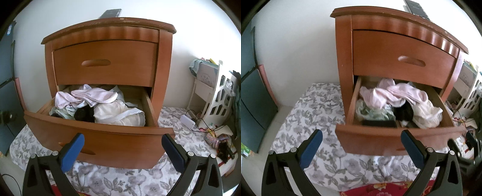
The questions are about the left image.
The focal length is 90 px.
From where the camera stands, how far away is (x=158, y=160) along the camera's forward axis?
6.78 inches

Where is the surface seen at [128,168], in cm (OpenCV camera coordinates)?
(1.8, 16.2, 20.2)

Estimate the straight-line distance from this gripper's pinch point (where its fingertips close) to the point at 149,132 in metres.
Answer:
0.041

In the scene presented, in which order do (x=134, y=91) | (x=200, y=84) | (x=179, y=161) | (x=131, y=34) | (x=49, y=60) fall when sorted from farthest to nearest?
(x=200, y=84) → (x=134, y=91) → (x=49, y=60) → (x=131, y=34) → (x=179, y=161)

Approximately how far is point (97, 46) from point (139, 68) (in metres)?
0.152

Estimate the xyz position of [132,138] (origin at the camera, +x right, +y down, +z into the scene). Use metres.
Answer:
(0.017, 0.051, 0.137)

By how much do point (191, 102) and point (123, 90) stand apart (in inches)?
26.63

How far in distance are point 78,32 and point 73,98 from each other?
0.734 feet

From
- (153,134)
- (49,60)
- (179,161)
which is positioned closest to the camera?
(179,161)

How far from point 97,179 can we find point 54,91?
0.398 m

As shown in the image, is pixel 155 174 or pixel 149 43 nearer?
pixel 149 43

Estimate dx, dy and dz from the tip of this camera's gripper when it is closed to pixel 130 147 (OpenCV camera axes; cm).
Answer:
(1.3, 3.5, 2.1)

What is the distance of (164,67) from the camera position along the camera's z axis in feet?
0.823

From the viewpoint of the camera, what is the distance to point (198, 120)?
0.504 meters

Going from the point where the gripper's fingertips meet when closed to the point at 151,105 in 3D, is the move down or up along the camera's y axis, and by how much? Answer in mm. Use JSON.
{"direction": "up", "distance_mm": 37}

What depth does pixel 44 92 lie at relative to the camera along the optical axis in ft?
2.559

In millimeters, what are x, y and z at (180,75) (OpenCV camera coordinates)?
(462, -240, 595)

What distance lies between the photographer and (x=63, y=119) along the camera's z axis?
0.148m

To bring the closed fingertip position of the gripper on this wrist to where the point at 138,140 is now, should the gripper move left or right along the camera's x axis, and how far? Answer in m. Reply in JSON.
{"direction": "right", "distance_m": 0.024}

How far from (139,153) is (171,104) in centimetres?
69.7

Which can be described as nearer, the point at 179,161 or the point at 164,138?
the point at 179,161

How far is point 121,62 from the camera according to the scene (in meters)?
0.264

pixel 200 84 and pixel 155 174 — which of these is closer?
pixel 155 174

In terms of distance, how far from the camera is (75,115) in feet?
0.824

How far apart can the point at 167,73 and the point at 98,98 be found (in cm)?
23.0

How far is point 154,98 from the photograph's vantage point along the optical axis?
0.308 meters

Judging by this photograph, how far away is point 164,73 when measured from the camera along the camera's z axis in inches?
10.23
